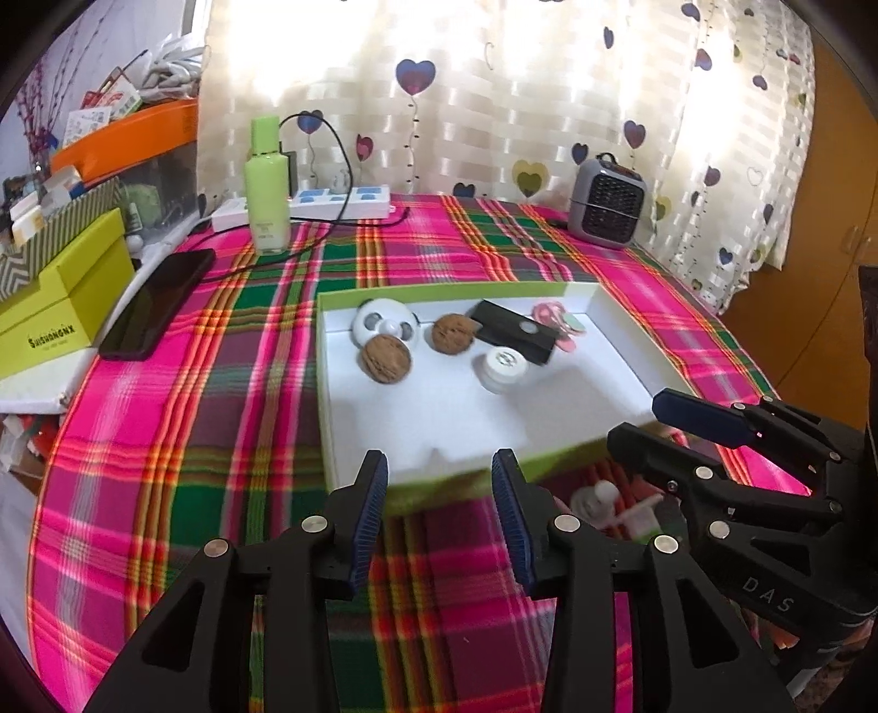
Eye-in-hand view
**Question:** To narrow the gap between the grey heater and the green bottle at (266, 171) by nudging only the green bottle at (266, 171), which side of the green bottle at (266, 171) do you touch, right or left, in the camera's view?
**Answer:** left

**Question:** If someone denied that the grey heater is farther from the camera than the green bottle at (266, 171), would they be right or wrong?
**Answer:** wrong

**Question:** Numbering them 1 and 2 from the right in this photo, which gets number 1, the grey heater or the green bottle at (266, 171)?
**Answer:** the grey heater

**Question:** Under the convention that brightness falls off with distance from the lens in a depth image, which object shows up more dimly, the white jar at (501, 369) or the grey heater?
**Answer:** the grey heater

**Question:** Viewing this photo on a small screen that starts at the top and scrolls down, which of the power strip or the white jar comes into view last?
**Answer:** the white jar

